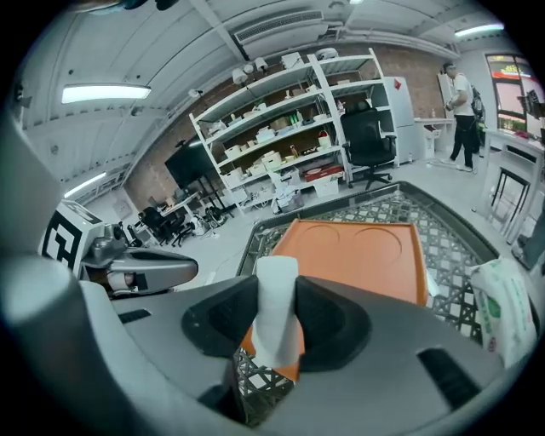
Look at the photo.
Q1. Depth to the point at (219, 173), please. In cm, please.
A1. About 195cm from the camera.

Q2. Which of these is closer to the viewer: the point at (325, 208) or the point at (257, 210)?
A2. The point at (325, 208), it seems.

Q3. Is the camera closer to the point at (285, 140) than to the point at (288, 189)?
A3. no

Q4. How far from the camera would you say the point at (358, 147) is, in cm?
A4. 145cm from the camera.

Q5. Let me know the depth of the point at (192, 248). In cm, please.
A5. About 203cm from the camera.

